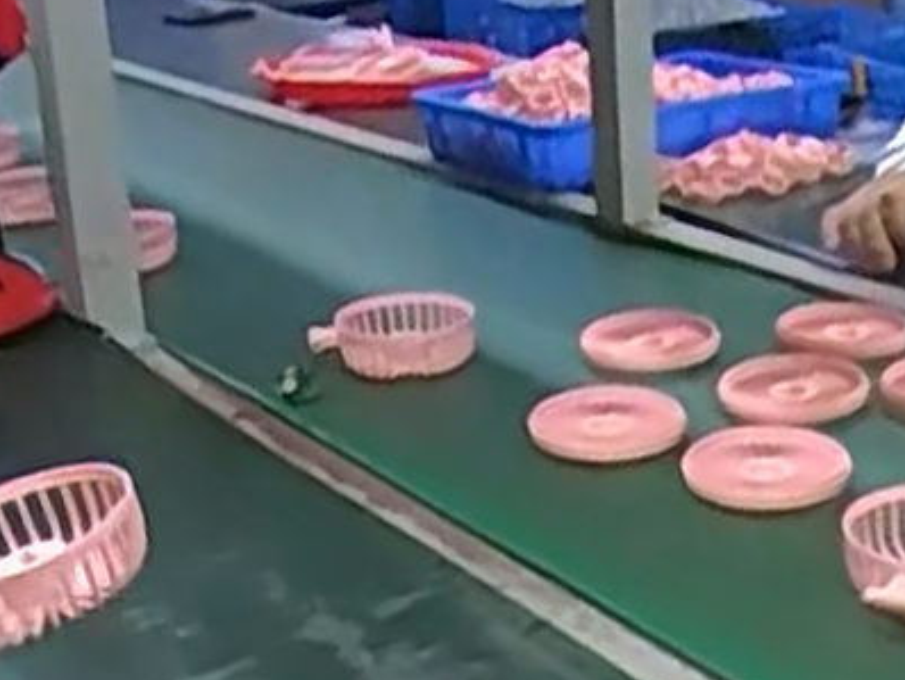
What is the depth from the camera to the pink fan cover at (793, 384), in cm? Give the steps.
Opposite edges: (716, 384), (870, 393)
Actual size across the line of sight ~ 9.3 cm
Size in pixels = sqrt((870 - 716)**2 + (393 - 384)**2) = 154 px
Focal length ~ 1740 px
Depth = focal length * actual size / size in pixels = 1740 * 9.3 / 154 = 105.1 cm
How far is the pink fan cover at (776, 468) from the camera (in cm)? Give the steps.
Opposite edges: (679, 468), (853, 468)
Actual size across the line of sight ~ 9.2 cm
Size in pixels = 853 - 679 = 174 px
Depth = focal length * actual size / size in pixels = 1740 * 9.2 / 174 = 92.0 cm
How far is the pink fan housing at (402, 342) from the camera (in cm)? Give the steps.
Opposite edges: (307, 335), (476, 335)
Actual size across the line of sight ~ 10.7 cm
Size in pixels = 476 - 307 = 169 px
Depth = focal length * actual size / size in pixels = 1740 * 10.7 / 169 = 110.2 cm
